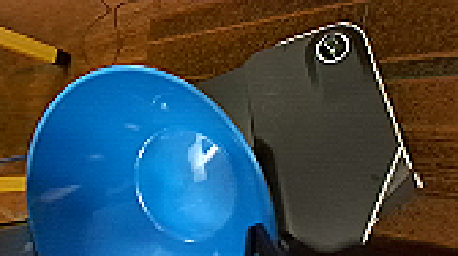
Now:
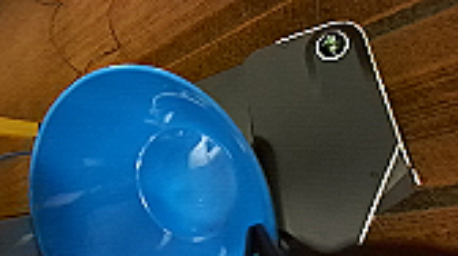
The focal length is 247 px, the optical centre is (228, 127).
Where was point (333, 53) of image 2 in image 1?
moved
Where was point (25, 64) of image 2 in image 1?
out of view
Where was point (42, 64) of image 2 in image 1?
out of view
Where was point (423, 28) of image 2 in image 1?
out of view
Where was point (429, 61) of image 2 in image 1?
out of view
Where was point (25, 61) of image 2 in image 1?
out of view
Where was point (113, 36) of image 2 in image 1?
out of view
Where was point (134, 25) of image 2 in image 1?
out of view
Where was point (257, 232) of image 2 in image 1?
on the gripper
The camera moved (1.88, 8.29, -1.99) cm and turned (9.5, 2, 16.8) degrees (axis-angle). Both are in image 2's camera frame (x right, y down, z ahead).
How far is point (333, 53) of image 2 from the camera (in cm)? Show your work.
Match in image 1: it moved, so can't triangulate
Depth: about 42.6 cm
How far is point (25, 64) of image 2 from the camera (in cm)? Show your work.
Match in image 1: out of view, so can't triangulate
Depth: about 146.2 cm
